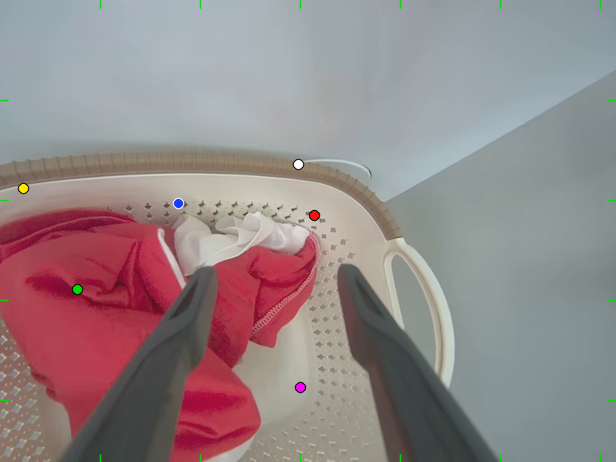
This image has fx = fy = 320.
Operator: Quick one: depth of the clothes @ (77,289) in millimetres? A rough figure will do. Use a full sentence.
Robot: The image puts the clothes @ (77,289) at a depth of 159 millimeters.
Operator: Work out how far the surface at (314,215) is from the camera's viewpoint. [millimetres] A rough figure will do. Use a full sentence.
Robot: From the lens, the surface at (314,215) is about 240 millimeters away.
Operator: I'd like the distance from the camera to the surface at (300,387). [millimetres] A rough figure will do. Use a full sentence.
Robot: The distance from the camera to the surface at (300,387) is 304 millimeters.
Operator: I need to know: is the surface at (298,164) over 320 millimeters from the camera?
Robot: no
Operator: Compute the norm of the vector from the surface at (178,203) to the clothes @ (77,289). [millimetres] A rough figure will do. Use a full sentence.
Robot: The direct distance between the surface at (178,203) and the clothes @ (77,289) works out to 80 millimeters.
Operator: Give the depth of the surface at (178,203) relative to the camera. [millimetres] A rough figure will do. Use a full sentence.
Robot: Along the camera's viewing axis, the surface at (178,203) is 207 millimeters out.
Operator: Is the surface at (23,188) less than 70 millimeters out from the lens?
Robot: no
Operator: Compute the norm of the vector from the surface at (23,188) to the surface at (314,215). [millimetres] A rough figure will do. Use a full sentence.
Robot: The surface at (314,215) lies at a distance from the surface at (23,188) of about 185 millimeters.
